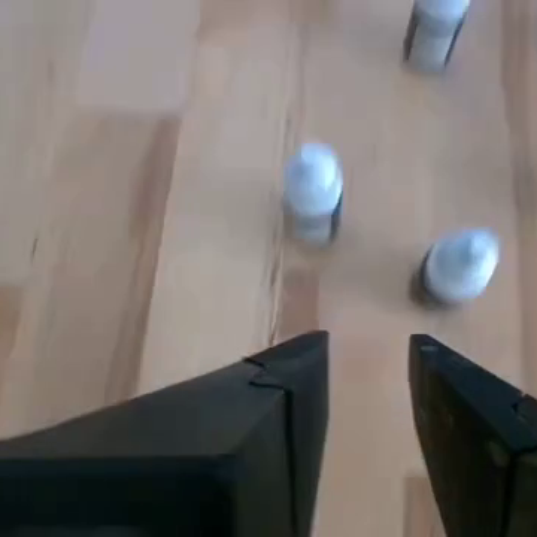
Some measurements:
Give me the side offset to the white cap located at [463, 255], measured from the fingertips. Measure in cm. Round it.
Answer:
right 2 cm
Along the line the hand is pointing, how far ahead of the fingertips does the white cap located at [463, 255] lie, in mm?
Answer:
21 mm
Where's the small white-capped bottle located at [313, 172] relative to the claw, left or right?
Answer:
left
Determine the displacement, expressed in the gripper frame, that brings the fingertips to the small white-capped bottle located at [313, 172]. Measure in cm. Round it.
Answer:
left 1 cm, up 4 cm, forward 3 cm
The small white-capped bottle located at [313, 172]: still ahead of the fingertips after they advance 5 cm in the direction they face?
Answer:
no
